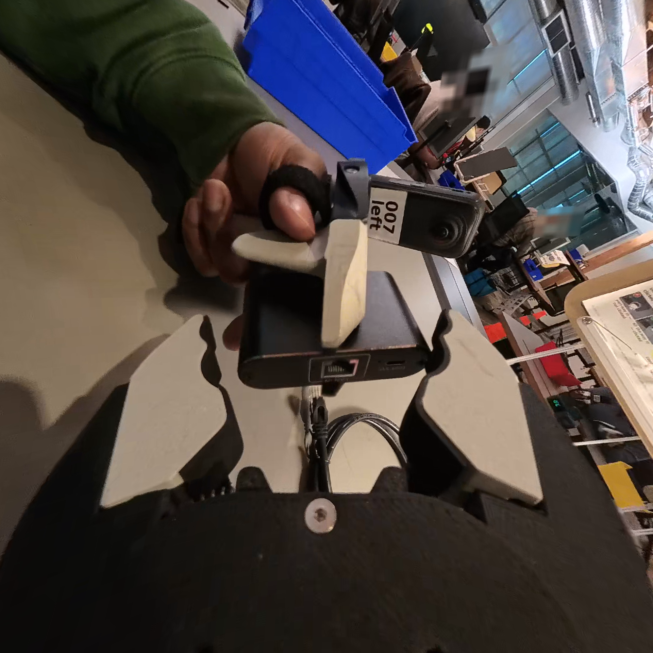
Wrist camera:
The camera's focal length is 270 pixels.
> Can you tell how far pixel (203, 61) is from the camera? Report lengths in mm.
174 mm.
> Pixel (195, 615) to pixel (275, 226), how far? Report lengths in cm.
13.1 cm.
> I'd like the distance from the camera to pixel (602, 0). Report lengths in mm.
3622 mm.
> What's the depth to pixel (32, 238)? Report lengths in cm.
14.7 cm.
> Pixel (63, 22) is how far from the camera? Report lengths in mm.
159 mm.
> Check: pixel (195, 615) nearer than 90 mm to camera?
Yes.
